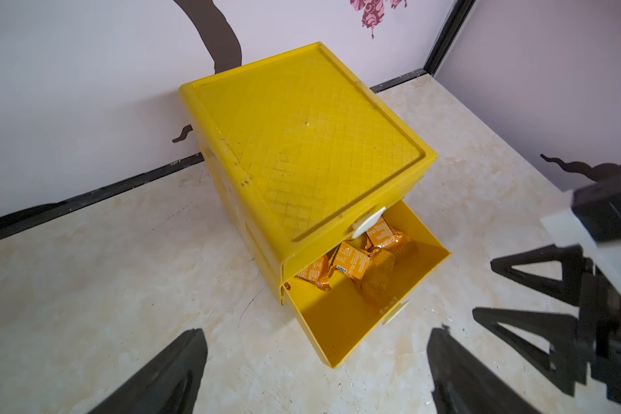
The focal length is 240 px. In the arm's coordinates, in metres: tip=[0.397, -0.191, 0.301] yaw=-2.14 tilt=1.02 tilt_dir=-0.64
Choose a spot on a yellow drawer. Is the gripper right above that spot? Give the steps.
Yellow drawer: at (335, 316)
Going straight down, the gripper lands at: (289, 358)
Offset right in the image ≈ 0.051 m
Offset up in the image ≈ 0.040 m
Image right, in the arm's axes = (cos(yaw), sin(yaw)) = (cos(-2.14), sin(-2.14)) = (-0.539, -0.842)
Image up, in the arm's axes = (-sin(yaw), cos(yaw)) = (0.842, -0.539)
Move = offset right × image right + offset up × image up = 0.051 × (-0.539, -0.842) + 0.040 × (0.842, -0.539) = (0.006, -0.065) m
Target = tip + move = (0.397, -0.191) + (0.006, -0.065) = (0.403, -0.256) m
Distance to move = √(0.006² + (-0.065)²) = 0.065 m
Lined up (within 0.02 m)? 0.065 ≥ 0.02, so no
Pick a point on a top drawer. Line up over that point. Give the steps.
Top drawer: at (319, 156)
Going straight down, the gripper lands at: (289, 358)
Offset right in the image ≈ 0.014 m
Offset up in the image ≈ 0.147 m
Image right, in the arm's axes = (cos(yaw), sin(yaw)) = (cos(-2.14), sin(-2.14)) = (-0.539, -0.842)
Image up, in the arm's axes = (-sin(yaw), cos(yaw)) = (0.842, -0.539)
Move = offset right × image right + offset up × image up = 0.014 × (-0.539, -0.842) + 0.147 × (0.842, -0.539) = (0.116, -0.091) m
Target = tip + move = (0.397, -0.191) + (0.116, -0.091) = (0.513, -0.282) m
Distance to move = √(0.116² + (-0.091)²) = 0.147 m
Lined up already (within 0.02 m)? 0.147 ≥ 0.02, so no
